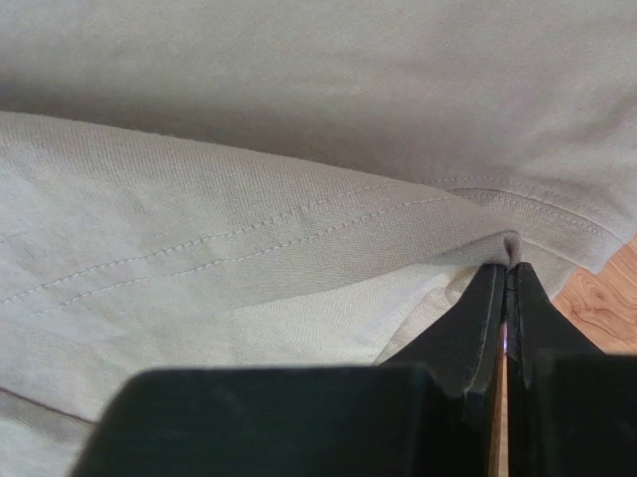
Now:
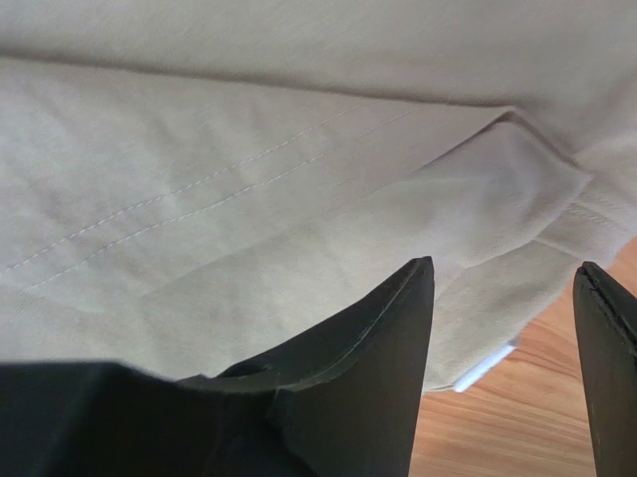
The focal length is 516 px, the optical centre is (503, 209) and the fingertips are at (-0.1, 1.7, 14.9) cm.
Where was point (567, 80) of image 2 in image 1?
[574, 101]
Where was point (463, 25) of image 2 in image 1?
[485, 44]
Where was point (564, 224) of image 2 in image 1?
[564, 232]
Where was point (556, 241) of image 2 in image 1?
[556, 248]
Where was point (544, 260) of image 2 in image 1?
[544, 264]
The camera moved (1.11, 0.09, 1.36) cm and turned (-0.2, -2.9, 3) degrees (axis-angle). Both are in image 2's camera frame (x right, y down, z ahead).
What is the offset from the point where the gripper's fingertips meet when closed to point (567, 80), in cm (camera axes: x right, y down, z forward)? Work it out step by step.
In image 1: (574, 101)
Lens distortion: small
Corrected for the turn = (574, 101) rotated by (0.2, 2.9, -3) degrees = (595, 94)
Disparity in x = 595 - 567 = 28 px
Pixels from centre = 595 - 503 = 92 px
Depth = (focal length · move right - pixels from centre · move ahead) / disparity = (516 · 1.11 - 92 · 1.36) / 28 = (572.76 - 125.12) / 28 = 447.64 / 28 = 16.0 cm
Right of the camera = (x - centre x) · depth / focal length = (567 - 503) · 16.0 / 516 = 2.0 cm
Down from the camera = (y - centre y) · depth / focal length = (80 - 209) · 16.0 / 516 = -4.0 cm
Offset = (right, down, depth) - fingertips = (2.0, -4.0, 16.0) - (-0.1, 1.7, 14.9) = (2.1, -5.7, 1.1) cm
Would the fingertips close on that exact spot? no
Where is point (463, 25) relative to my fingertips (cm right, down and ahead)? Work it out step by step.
In image 1: (485, 44)
Lens distortion: small
Corrected for the turn = (485, 44) rotated by (0.2, 2.9, -3) degrees = (502, 43)
Disparity in x = 502 - 463 = 39 px
Pixels from centre = 502 - 503 = -1 px
Depth = (focal length · move right - pixels from centre · move ahead) / disparity = (516 · 1.11 - (-1) · 1.36) / 39 = (572.76 - (-1.36)) / 39 = 574.12 / 39 = 14.7 cm
Right of the camera = (x - centre x) · depth / focal length = (463 - 503) · 14.7 / 516 = -1.1 cm
Down from the camera = (y - centre y) · depth / focal length = (25 - 209) · 14.7 / 516 = -5.2 cm
Offset = (right, down, depth) - fingertips = (-1.1, -5.2, 14.7) - (-0.1, 1.7, 14.9) = (-1.0, -6.9, -0.2) cm
Would the fingertips close on that exact spot? no
